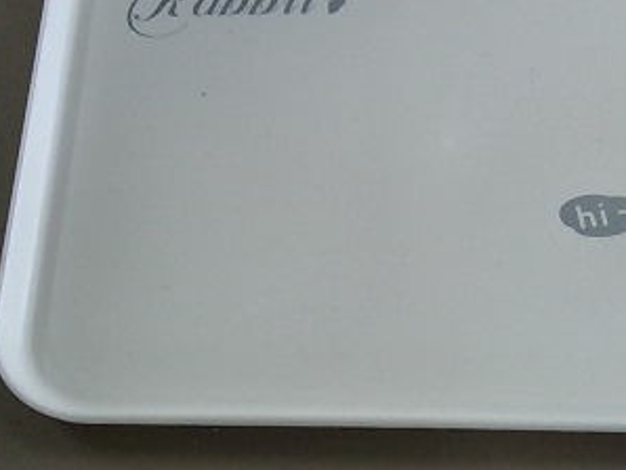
Input: what depth is point (589, 378) at
In inches, please. Use a full sentence.
Output: The camera's distance to point (589, 378) comes out to 12.2 inches.
Input: what depth is point (164, 460) at
In inches, please. Use a full sentence.
Output: The camera's distance to point (164, 460) comes out to 12.0 inches.
Input: what depth is point (435, 124) at
In inches, please. Use a full sentence.
Output: The camera's distance to point (435, 124) comes out to 14.1 inches.
Input: what depth is point (513, 40) at
In inches, please. Use a full sentence.
Output: The camera's distance to point (513, 40) comes out to 14.7 inches.
Input: what depth is point (133, 114) at
In inches, please. Use a full sentence.
Output: The camera's distance to point (133, 114) comes out to 14.4 inches.
Input: what depth is point (427, 101) at
In inches, please. Use a full sentence.
Output: The camera's distance to point (427, 101) comes out to 14.3 inches.
Input: Along the viewing direction, how far away is point (360, 364) in inches? Use a full sentence.
Output: Point (360, 364) has a depth from the camera of 12.4 inches.
